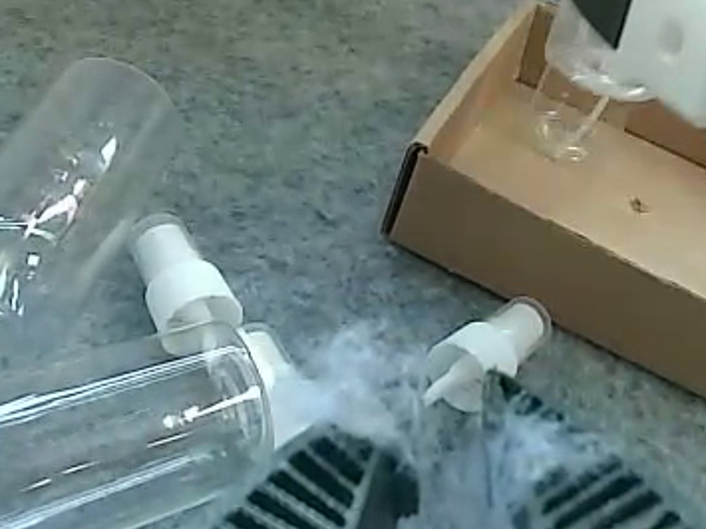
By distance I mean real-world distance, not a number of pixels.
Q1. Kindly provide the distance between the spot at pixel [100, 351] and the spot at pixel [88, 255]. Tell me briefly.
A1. Around 3.8 centimetres, point to point.

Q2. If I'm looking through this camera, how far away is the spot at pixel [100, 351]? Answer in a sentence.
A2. The depth is 25.9 centimetres.

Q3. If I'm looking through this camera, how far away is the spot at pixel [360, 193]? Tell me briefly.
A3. Around 33.6 centimetres.

